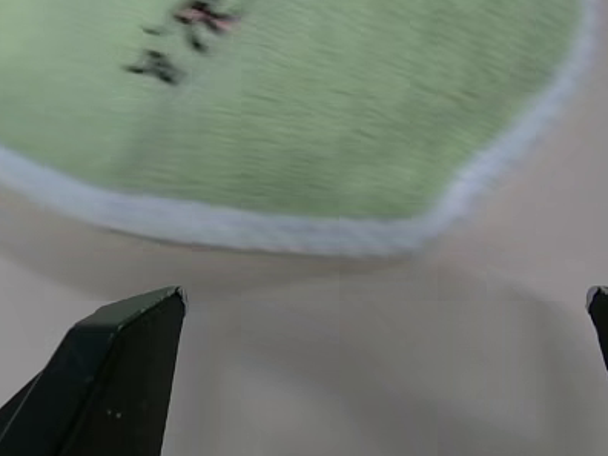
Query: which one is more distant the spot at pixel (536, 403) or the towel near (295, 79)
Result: The towel near (295, 79)
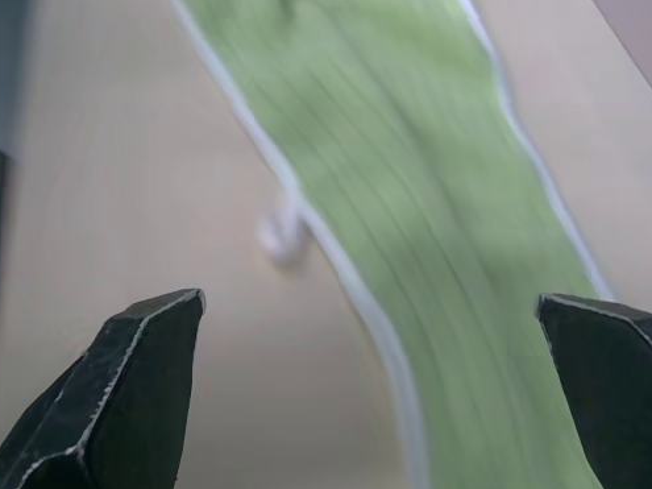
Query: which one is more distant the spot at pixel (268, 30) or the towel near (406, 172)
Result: The spot at pixel (268, 30)
